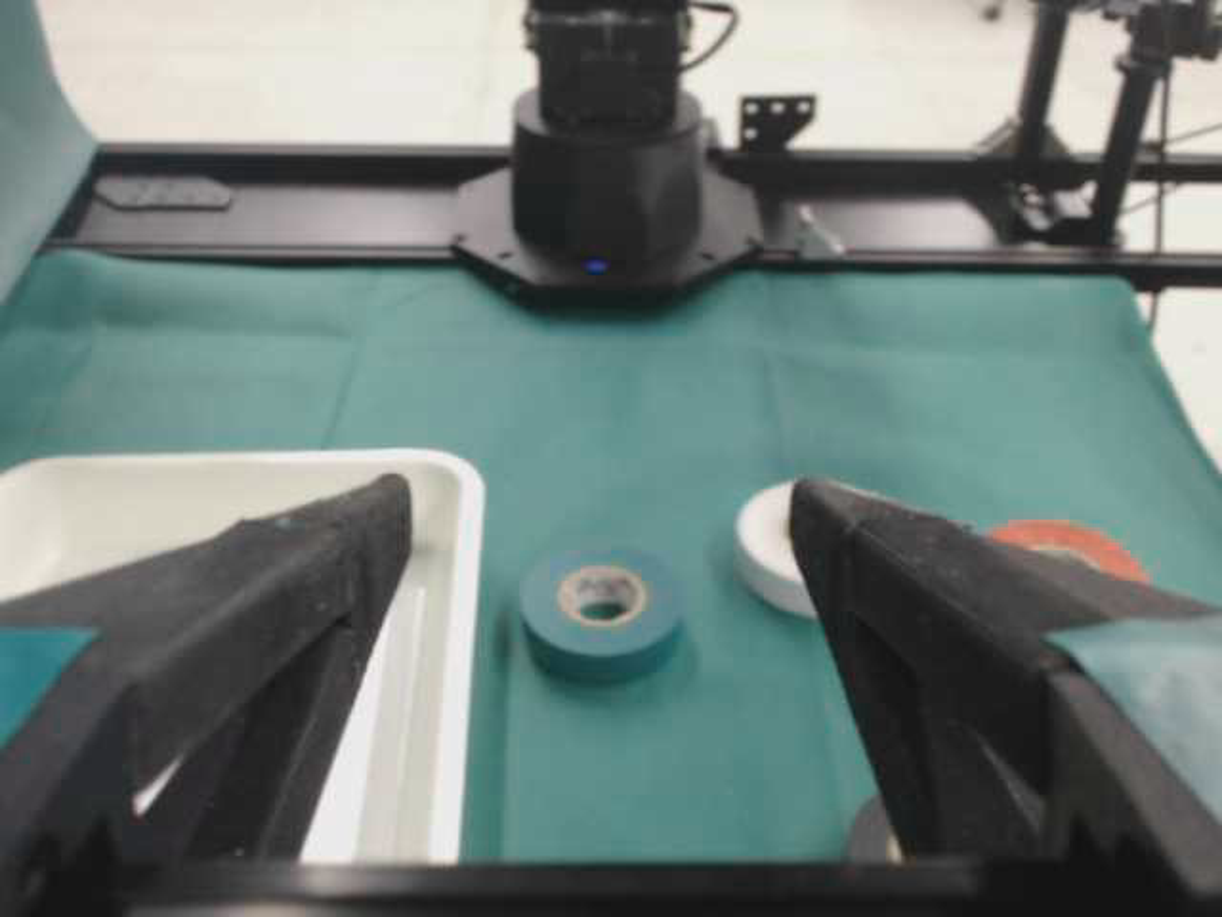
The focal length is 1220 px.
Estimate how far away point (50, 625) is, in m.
0.103
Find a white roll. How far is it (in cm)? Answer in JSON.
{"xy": [766, 558], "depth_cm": 54.5}
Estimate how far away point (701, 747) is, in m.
0.481
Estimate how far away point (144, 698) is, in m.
0.092
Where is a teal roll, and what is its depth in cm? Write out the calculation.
Position in the image: (600, 610)
Edges: (522, 615), (680, 615)
Size in pixels = 680 − 522 = 158 px
Physical size ≈ 6.7 cm
Depth = focal length × physical size ÷ size in pixels = 1220 × 6.7 ÷ 158 = 51.7 cm
